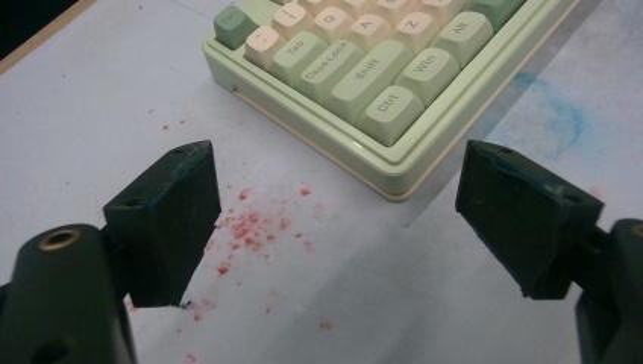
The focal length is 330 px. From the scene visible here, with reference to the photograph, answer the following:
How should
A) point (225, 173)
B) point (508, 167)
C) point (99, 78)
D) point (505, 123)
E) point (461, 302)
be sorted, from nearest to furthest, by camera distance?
point (508, 167) < point (461, 302) < point (505, 123) < point (225, 173) < point (99, 78)

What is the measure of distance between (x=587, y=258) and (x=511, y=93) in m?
0.101

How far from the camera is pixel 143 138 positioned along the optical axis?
8.06 inches

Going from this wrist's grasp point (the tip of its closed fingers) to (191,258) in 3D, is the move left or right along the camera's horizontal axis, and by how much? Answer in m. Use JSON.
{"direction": "left", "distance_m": 0.038}

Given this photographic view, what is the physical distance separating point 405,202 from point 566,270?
68 mm

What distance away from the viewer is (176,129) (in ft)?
0.657

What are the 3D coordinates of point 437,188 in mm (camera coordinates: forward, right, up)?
(136, 48, -3)

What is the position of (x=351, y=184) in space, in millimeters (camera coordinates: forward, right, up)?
(148, 13, -1)

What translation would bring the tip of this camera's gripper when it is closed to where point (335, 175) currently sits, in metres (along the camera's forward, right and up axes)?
(0.045, 0.002, -0.001)

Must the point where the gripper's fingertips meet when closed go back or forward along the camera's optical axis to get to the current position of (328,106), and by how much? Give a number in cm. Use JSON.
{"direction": "forward", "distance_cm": 3.3}

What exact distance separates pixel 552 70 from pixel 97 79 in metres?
0.301

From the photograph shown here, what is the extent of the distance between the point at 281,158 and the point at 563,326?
12.9 centimetres

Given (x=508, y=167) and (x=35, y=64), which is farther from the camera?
(x=35, y=64)

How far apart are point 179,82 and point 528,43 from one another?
203 mm

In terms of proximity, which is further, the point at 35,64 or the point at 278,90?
the point at 35,64

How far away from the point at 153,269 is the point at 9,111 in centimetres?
30.6

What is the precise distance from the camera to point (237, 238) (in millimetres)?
151

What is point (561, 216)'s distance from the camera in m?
0.068

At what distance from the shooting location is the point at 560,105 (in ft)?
0.450

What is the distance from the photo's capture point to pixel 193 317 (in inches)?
5.46

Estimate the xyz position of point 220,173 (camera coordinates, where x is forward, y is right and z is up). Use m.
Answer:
(0.173, -0.053, 0.005)

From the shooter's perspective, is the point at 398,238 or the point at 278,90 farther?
the point at 278,90

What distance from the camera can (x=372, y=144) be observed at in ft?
0.420

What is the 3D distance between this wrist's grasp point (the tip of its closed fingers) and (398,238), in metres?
0.044

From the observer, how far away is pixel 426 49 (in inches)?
5.33

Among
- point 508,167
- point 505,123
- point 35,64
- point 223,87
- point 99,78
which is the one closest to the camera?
point 508,167

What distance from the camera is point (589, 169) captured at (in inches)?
4.82
